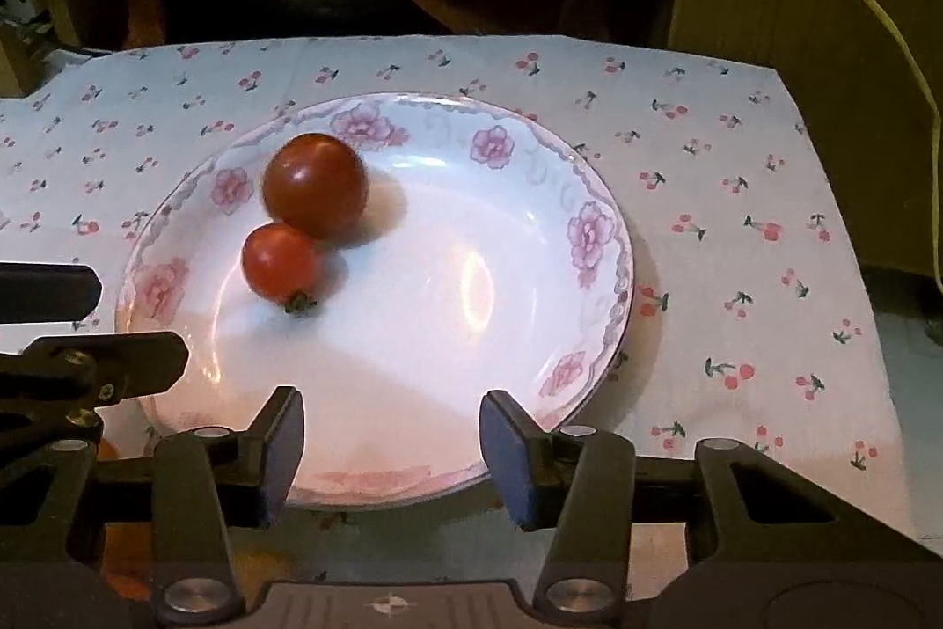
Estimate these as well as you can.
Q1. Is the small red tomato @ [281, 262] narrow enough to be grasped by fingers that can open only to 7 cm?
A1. Yes.

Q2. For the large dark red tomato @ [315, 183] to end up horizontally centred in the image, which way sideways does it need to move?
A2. right

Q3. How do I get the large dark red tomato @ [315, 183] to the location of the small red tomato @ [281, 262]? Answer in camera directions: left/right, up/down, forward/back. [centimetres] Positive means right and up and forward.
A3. [-1.1, -2.9, -0.5]

